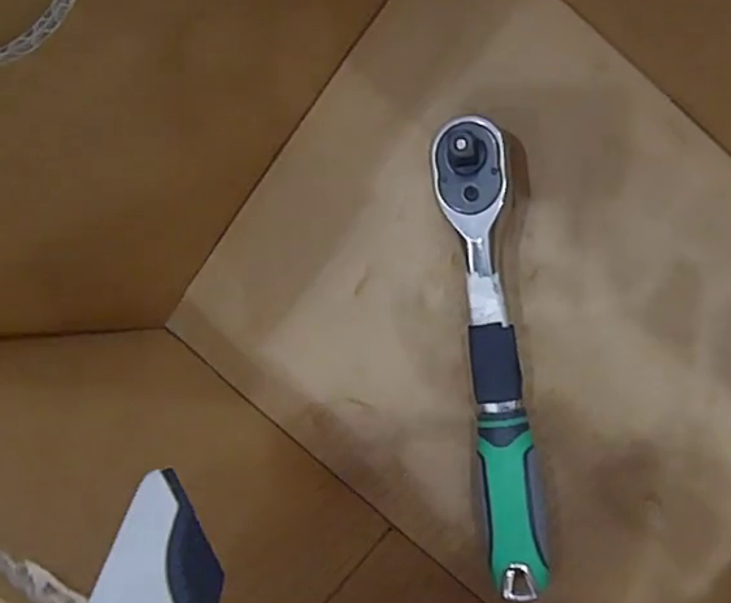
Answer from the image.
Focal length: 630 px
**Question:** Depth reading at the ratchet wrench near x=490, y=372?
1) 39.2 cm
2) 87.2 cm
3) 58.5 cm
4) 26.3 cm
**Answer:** 4)

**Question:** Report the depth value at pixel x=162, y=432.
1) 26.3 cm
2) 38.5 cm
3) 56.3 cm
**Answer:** 1)

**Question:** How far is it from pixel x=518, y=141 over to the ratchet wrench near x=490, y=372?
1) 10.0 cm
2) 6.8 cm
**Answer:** 1)

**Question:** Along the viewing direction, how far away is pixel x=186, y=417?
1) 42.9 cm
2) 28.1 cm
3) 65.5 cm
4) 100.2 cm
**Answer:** 2)

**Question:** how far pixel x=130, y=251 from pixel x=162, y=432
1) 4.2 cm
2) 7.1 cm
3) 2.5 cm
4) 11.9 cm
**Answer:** 2)

